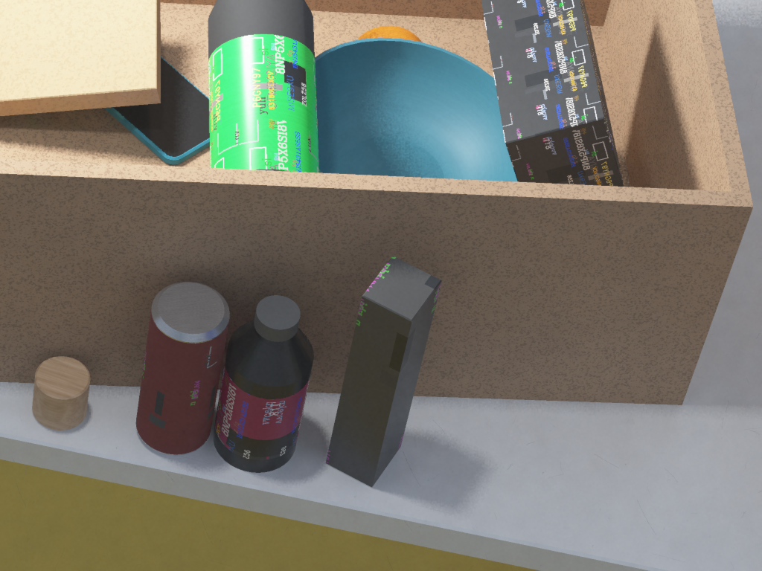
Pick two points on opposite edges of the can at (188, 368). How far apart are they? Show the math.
Actual size ≈ 5.2 cm
Endpoints: (143, 363), (219, 373)
Apparent size = √((219 - 143)² + (373 - 363)²) = 77 px
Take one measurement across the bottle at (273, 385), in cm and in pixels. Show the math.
Actual size ≈ 5.9 cm
Endpoints: (222, 375), (306, 392)
Apparent size = √((306 - 222)² + (392 - 375)²) = 86 px
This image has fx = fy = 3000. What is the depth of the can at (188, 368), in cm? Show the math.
Depth = focal length · actual size / apparent size = 3000 · 5.2 / 77 = 202.6 cm
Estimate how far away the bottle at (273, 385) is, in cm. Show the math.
Depth = focal length · actual size / apparent size = 3000 · 5.9 / 86 = 205.8 cm
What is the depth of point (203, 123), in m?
2.297
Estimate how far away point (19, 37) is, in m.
2.268
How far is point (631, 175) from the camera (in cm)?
232.7
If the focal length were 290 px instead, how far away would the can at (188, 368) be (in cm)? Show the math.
Depth = focal length · actual size / apparent size = 290 · 5.2 / 77 = 19.6 cm
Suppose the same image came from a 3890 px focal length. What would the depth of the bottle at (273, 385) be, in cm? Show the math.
Depth = focal length · actual size / apparent size = 3890 · 5.9 / 86 = 266.9 cm
